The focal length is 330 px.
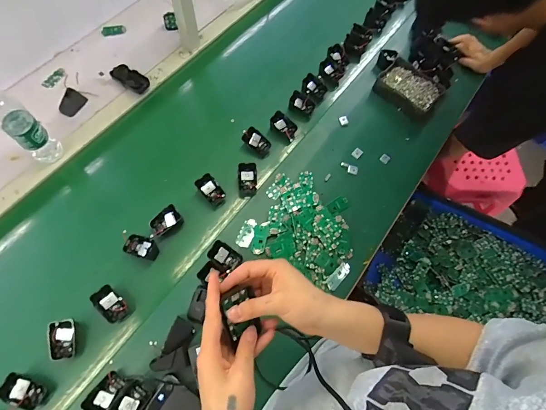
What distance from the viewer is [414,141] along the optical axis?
85.4cm

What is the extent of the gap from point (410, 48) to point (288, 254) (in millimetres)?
738

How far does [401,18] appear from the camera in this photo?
1050mm

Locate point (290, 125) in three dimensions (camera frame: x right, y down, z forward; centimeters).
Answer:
(4.5, -20.3, 84.0)

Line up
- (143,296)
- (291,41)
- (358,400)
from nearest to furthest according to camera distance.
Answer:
(358,400)
(143,296)
(291,41)

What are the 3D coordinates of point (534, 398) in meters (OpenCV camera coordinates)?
(0.158, 0.117, 0.198)

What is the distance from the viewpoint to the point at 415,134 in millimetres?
869

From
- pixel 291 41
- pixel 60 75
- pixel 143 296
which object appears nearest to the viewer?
pixel 143 296

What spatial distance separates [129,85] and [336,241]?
654 mm

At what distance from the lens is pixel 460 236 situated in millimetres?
972

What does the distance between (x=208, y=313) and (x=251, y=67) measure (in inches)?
32.47

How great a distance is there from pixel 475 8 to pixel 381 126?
390mm

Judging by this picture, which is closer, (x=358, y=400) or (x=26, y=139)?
(x=358, y=400)

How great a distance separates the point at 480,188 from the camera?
3.889 feet

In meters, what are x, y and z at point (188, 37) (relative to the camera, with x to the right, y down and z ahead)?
(-0.231, -0.458, 0.897)

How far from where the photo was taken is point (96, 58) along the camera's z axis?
0.921 m

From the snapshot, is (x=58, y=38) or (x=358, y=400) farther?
(x=58, y=38)

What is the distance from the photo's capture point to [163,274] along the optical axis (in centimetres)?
68.8

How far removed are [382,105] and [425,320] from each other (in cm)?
64.6

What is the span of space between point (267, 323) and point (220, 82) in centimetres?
74.8

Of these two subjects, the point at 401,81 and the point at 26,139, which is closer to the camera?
the point at 26,139

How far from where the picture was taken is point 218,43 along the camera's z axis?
3.128 feet

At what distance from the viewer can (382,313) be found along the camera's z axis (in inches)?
14.91
